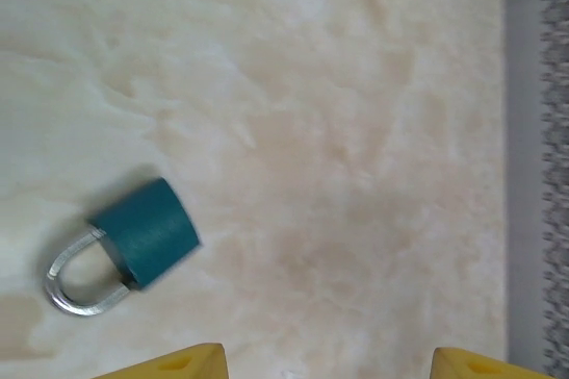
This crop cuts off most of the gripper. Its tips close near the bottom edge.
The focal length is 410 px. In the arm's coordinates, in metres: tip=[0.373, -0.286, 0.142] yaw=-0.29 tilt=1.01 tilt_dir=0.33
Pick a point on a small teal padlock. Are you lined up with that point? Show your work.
Small teal padlock: at (147, 233)
Where the gripper would land if lowered straight down: (96, 309)
Gap right in the picture ≈ 0.013 m
Gap up in the picture ≈ 0.031 m
Picture right, in the arm's axes = (cos(yaw), sin(yaw)) = (cos(-0.29), sin(-0.29)) = (0.958, -0.286)
Picture up, in the arm's axes = (-sin(yaw), cos(yaw)) = (0.286, 0.958)
Move = gap right · picture right + gap up · picture up = 0.013 · (0.958, -0.286) + 0.031 · (0.286, 0.958) = (0.021, 0.026) m
Goal = tip + move = (0.373, -0.286) + (0.021, 0.026) = (0.394, -0.260) m
Length of the move = √(0.021² + 0.026²) = 0.033 m
Lined up (within 0.02 m)? 0.033 ≥ 0.02, so no
